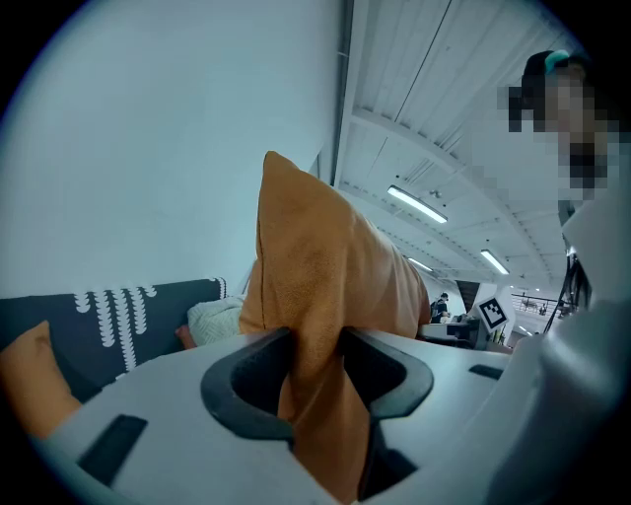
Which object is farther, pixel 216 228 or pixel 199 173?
pixel 216 228

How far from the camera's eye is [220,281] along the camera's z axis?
82.3 cm

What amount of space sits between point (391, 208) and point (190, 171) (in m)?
3.628

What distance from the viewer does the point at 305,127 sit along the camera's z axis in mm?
1022

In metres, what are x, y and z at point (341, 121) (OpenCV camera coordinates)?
(0.361, -1.857, 1.644)

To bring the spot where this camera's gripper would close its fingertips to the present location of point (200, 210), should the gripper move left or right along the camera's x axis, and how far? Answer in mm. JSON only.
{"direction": "left", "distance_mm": 512}

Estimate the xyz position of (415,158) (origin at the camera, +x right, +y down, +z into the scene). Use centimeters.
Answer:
(142.4, -138.3, 166.5)

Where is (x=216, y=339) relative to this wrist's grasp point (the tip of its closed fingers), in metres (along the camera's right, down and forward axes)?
(-0.452, 0.327, 0.431)

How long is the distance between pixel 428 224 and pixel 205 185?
13.364ft

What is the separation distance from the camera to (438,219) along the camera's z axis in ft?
6.998

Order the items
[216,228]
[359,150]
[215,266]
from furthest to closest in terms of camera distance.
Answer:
[359,150] > [215,266] > [216,228]

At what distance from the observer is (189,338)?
0.483m

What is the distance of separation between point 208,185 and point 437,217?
3.019 metres

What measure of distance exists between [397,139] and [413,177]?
940mm

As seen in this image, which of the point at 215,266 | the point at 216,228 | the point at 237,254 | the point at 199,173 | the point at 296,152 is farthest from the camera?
the point at 296,152

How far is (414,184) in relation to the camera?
2.172 metres

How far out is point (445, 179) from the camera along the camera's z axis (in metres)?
1.665

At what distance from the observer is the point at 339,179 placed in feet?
9.475

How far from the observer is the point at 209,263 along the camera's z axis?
0.732m

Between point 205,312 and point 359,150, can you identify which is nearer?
point 205,312

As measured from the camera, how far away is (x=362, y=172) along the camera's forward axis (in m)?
2.568

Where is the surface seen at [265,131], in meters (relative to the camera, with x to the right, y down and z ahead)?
(-0.278, -0.688, 0.664)

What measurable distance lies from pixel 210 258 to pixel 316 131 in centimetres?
152.5

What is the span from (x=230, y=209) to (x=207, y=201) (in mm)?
172

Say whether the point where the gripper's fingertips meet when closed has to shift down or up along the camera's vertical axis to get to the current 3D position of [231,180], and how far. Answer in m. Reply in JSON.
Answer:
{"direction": "up", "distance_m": 0.423}

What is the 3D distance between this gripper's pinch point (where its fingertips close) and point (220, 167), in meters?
0.746
